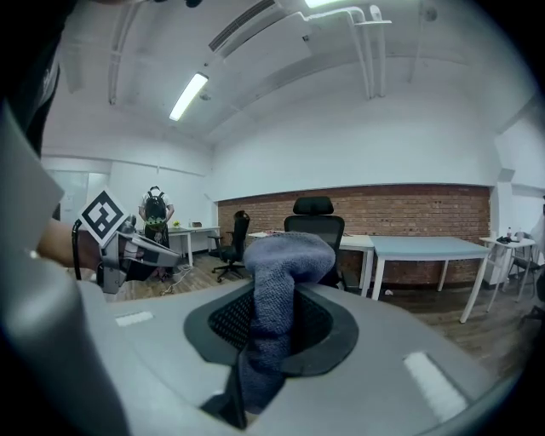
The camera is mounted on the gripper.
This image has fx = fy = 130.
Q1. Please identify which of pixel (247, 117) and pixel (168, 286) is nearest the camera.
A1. Pixel (168, 286) is in front.

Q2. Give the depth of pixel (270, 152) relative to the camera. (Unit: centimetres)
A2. I'd estimate 219 cm.

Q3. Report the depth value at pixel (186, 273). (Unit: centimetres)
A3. Roughly 190 cm from the viewpoint.

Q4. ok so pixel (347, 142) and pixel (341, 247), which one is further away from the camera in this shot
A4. Pixel (347, 142) is deeper.

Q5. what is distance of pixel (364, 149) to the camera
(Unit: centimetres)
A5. 138 cm, roughly.

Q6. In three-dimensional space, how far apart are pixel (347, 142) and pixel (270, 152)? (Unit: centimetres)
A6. It comes to 129 cm.

